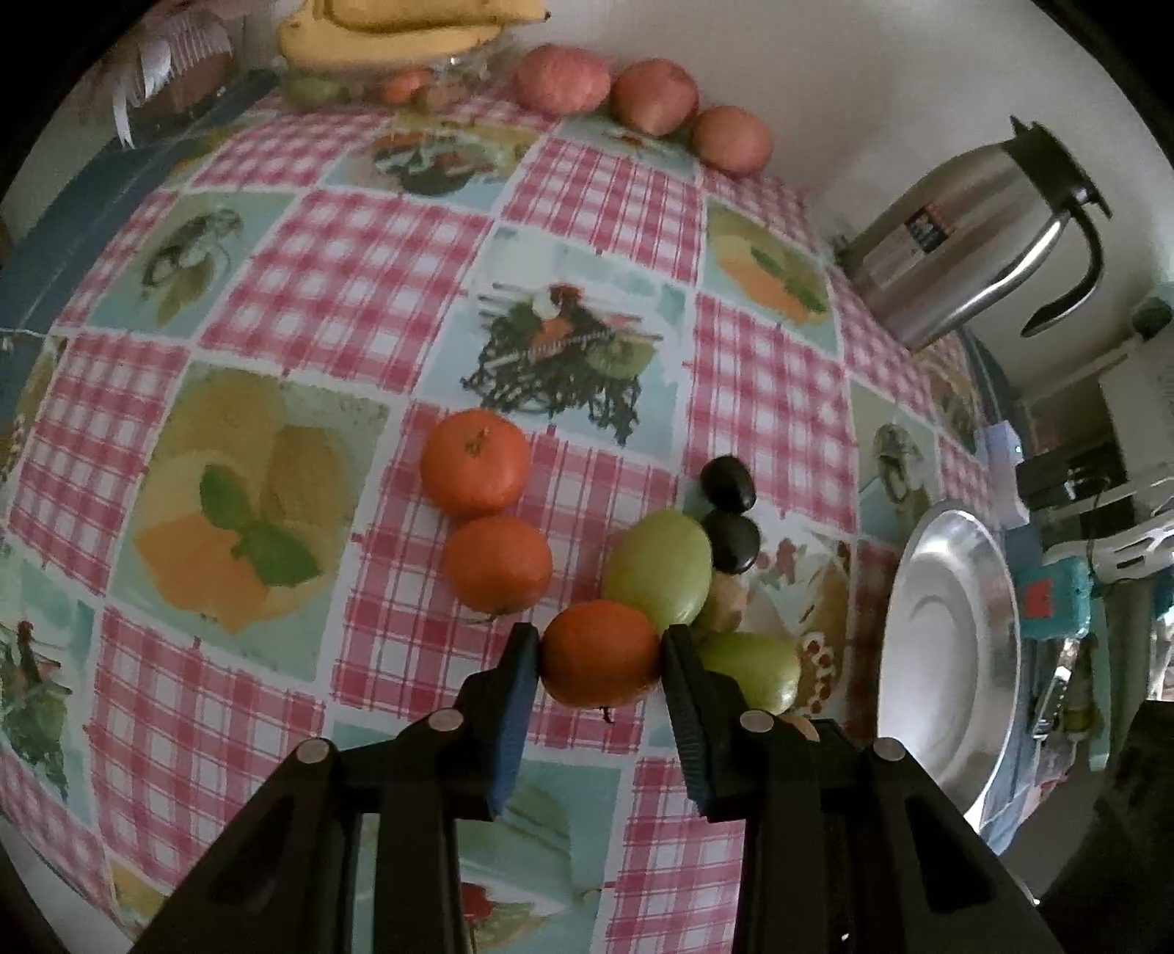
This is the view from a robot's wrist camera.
(1) Which way should the wrist camera pan, left or right, to bring the wide shiny steel basin located at column 952, row 627 to the middle of the image?
Solution: Right.
(2) From the camera's view, is the claim 'the round orange fruit located at column 499, row 564 is not left of the steel kettle' mistaken?
Solution: Yes.
(3) Which way could the steel kettle slide in the image and risk hitting the round orange fruit located at column 499, row 564, right or left?
Solution: Left.
(4) Moving straight at a fixed speed, which of the round orange fruit located at column 499, row 564 or the steel kettle would take the camera fewer seconds to touch?
Solution: The round orange fruit.
(5) Rebuilding this photo as paper cutout layers, should the steel kettle be placed behind the round orange fruit located at column 499, row 564?
Solution: Yes.
(6) A scan reads the image's pixels row by row starting from the top. Which does it reach first, the steel kettle or the round orange fruit located at column 499, row 564?
Solution: The steel kettle.
